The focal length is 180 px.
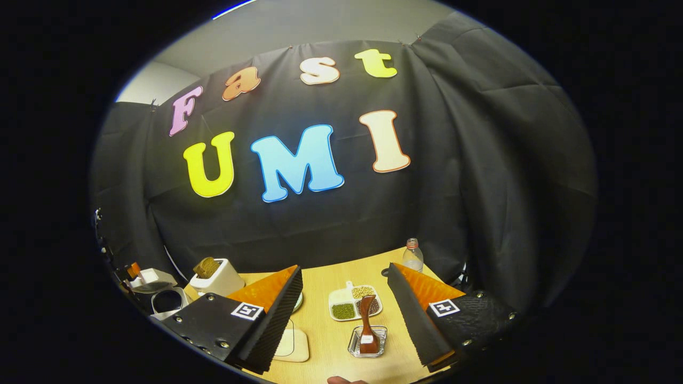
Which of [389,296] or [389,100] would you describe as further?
[389,100]

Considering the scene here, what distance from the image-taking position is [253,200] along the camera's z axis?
647 mm

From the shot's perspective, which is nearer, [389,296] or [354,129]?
[389,296]

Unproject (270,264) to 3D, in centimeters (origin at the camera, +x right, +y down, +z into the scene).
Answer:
(-33.3, 36.6, 69.0)

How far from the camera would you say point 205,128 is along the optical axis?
22.31 inches

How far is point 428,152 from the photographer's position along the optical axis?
26.02 inches

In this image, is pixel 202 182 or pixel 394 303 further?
pixel 202 182

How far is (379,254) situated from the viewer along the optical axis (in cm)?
72.1

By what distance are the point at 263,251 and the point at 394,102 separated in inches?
38.23

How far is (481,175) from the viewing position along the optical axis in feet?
1.678

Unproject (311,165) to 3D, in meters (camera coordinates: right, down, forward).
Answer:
(-0.120, -0.136, 0.657)

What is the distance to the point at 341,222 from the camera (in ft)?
2.267

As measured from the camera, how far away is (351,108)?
647 millimetres

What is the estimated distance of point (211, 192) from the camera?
24.08 inches

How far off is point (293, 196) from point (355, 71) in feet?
2.416

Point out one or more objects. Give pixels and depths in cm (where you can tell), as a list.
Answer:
- clear bottle (412, 257)
- desk (325, 330)
- small clear square dish (382, 341)
- white divided tray (353, 303): 40.7 cm

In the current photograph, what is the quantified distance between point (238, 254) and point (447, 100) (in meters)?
1.297
